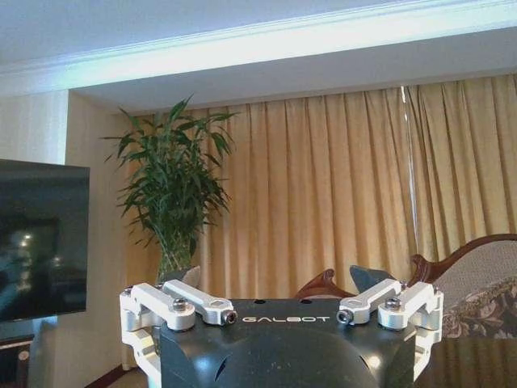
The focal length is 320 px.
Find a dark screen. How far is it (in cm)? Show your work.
Pixel: (40, 238)
Edges: (44, 163), (44, 317)
Apparent size = 317 − 163 = 154 px
True size ≈ 93.5 cm
Distance from the camera = focal length × true size / apparent size = 320 × 93.5 / 154 = 194.3 cm
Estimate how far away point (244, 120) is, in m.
2.888
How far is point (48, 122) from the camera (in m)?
2.322
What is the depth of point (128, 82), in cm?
228.2
